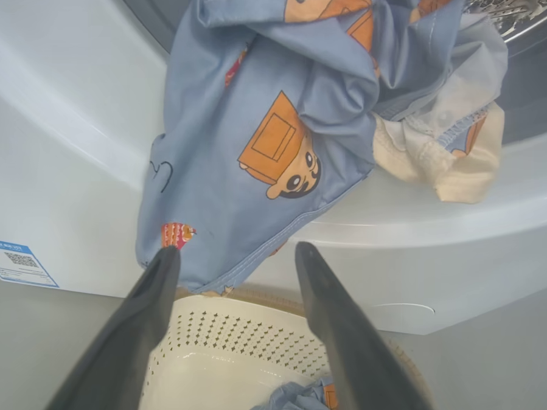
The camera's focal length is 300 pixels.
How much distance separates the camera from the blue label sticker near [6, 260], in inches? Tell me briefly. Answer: The camera sees the blue label sticker near [6, 260] at a depth of 10.6 in.
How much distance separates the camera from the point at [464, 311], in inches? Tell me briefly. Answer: The camera sees the point at [464, 311] at a depth of 15.5 in.
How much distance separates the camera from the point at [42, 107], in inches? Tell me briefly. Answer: The camera sees the point at [42, 107] at a depth of 5.9 in.
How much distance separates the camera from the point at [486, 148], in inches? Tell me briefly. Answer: The camera sees the point at [486, 148] at a depth of 7.0 in.
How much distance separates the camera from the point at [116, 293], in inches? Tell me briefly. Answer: The camera sees the point at [116, 293] at a depth of 13.0 in.
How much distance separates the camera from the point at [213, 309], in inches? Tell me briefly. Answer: The camera sees the point at [213, 309] at a depth of 12.0 in.
